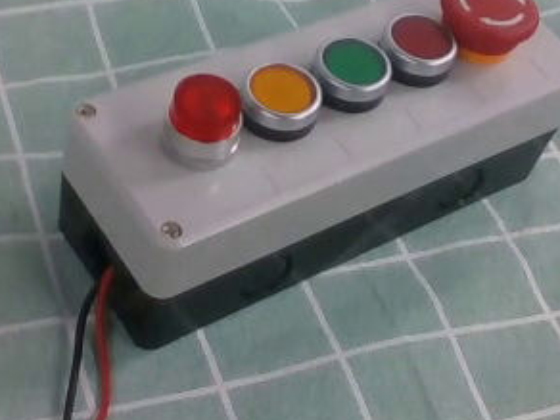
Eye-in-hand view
Q: I'd like to know how much farther the surface at (181, 35) is than the surface at (77, 160) from where the camera is.
A: Along the optical axis, the surface at (181, 35) is offset behind the surface at (77, 160) by 4.8 inches.
Q: distance camera the surface at (328, 98)
A: In this image, the depth of the surface at (328, 98) is roughly 16.8 inches.
Q: What is the depth value of the surface at (355, 104)?
A: The surface at (355, 104) lies at roughly 16.8 inches from the camera.
Q: How far into the scene is the surface at (399, 252), counting from the camera?
A: In camera coordinates, the surface at (399, 252) has a depth of 18.9 inches.
Q: Tell which is farther away: the surface at (330, 14) or the surface at (211, 142).
A: Comparing how far the surface at (330, 14) and the surface at (211, 142) are from the camera, the farther is the surface at (330, 14).
Q: What's the 3D distance the surface at (330, 14) to the surface at (211, 142)?
A: Between the surface at (330, 14) and the surface at (211, 142), the distance is 7.5 inches.
